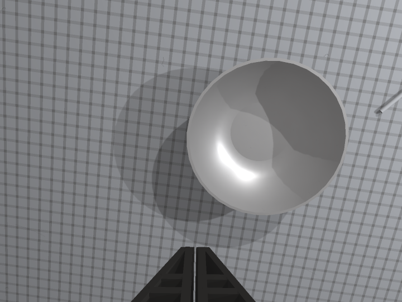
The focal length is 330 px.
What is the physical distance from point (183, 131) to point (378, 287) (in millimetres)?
340

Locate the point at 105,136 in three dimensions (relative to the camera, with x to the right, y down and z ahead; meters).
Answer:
(-0.119, -0.018, 0.411)

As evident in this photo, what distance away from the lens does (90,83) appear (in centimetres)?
39.6

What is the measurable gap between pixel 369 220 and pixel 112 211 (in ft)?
1.103

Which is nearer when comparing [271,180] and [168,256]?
[271,180]

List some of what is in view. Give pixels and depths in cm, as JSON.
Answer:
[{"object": "bowl", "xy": [267, 136], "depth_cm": 40.1}]

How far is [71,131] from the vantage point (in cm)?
41.1

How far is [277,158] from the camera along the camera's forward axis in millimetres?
407

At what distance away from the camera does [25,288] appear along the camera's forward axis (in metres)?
0.471

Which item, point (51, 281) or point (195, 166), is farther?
point (51, 281)

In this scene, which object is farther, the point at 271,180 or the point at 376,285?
the point at 376,285

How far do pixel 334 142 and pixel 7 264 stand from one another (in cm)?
46.0

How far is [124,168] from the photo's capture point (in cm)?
42.1

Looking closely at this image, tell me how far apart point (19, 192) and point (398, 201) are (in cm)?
48.9

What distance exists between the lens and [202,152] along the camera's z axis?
382 mm

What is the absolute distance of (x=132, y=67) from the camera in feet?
1.277

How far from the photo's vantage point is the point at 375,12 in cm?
36.6

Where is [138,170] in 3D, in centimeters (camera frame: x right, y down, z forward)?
(-8.0, 2.5, 42.1)
